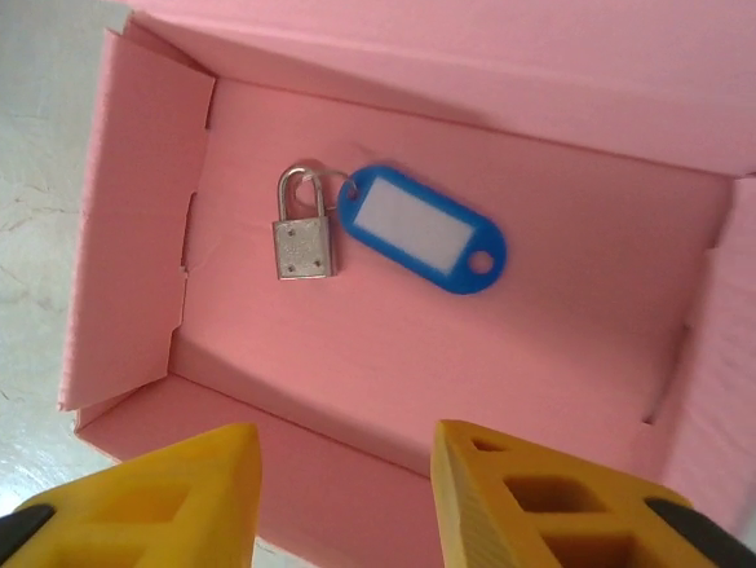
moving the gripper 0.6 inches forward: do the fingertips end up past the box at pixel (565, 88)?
No.
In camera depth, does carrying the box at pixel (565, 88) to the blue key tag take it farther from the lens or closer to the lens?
farther
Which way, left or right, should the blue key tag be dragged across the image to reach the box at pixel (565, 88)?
right
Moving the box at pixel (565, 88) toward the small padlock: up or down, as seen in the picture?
down
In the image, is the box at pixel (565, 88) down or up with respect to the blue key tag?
up
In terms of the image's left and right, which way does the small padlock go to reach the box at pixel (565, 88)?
right
